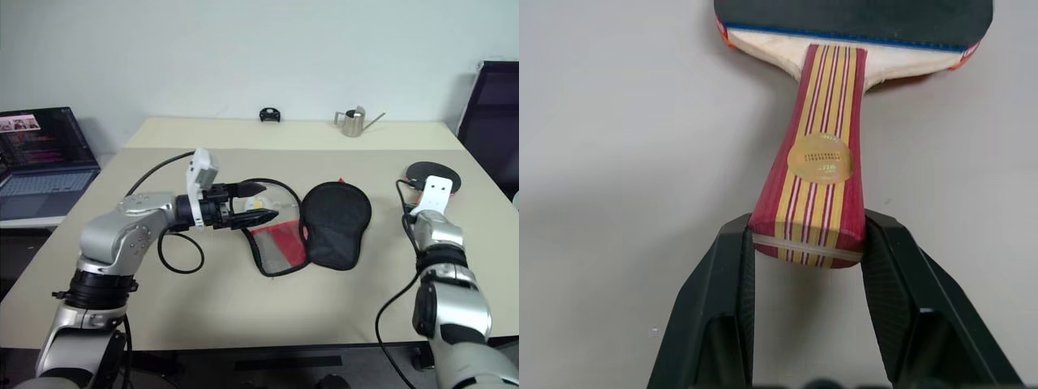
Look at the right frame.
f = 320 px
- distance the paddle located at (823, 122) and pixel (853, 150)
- My estimate is 15 millimetres.
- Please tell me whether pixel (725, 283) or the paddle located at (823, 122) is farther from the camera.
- It's the paddle located at (823, 122).
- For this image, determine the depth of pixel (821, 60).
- It's roughly 129 millimetres from the lens.
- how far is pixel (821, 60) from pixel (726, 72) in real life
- Just about 71 millimetres.
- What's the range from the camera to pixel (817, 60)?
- Looks like 129 millimetres.
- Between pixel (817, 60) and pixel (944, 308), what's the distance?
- Around 104 millimetres.
